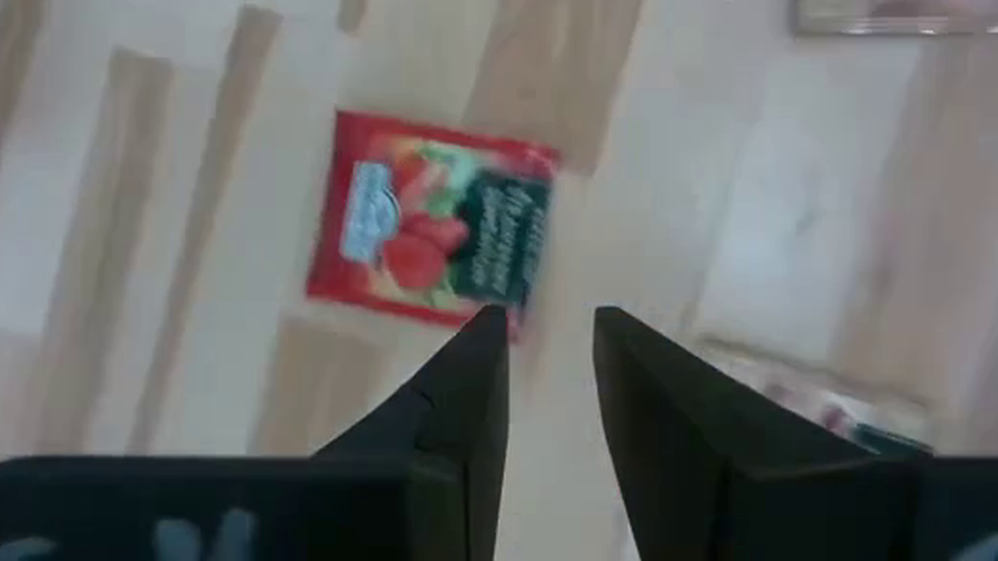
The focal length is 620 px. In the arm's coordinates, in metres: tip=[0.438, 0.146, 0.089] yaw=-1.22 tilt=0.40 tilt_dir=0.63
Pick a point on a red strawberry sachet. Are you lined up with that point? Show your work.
Red strawberry sachet: pixel (437, 197)
Going straight down, the gripper lands at: (559, 285)
Gap right in the image ≈ -0.040 m
Gap up in the image ≈ 0.030 m
Image right, in the arm's axes = (cos(yaw), sin(yaw)) = (cos(-1.22), sin(-1.22)) = (0.344, -0.939)
Image up, in the arm's axes = (-sin(yaw), cos(yaw)) = (0.939, 0.344)
Move = gap right * image right + gap up * image up = -0.040 * (0.344, -0.939) + 0.030 * (0.939, 0.344) = (0.014, 0.048) m
New position = tip + move = (0.438, 0.146) + (0.014, 0.048) = (0.452, 0.194) m
Distance to move = sqrt(0.014^2 + 0.048^2) = 0.050 m
Lined up (within 0.02 m)? 0.050 >= 0.02, so no
